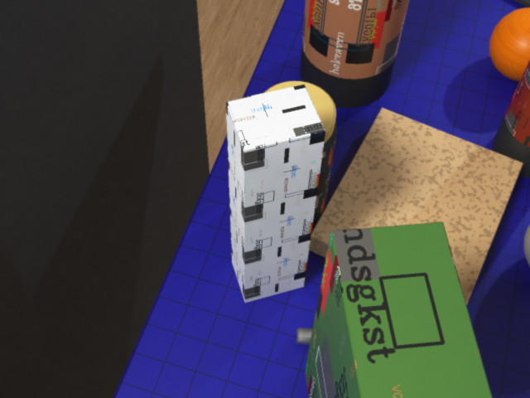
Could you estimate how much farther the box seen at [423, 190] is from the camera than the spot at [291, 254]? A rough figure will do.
80 mm behind.
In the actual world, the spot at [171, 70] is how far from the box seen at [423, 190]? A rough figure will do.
About 512 mm.
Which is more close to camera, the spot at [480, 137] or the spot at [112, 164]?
Pretty sure it's the spot at [480, 137].
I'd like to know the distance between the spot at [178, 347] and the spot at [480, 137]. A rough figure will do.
333 mm
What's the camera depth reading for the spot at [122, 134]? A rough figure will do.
Depth: 901 mm.
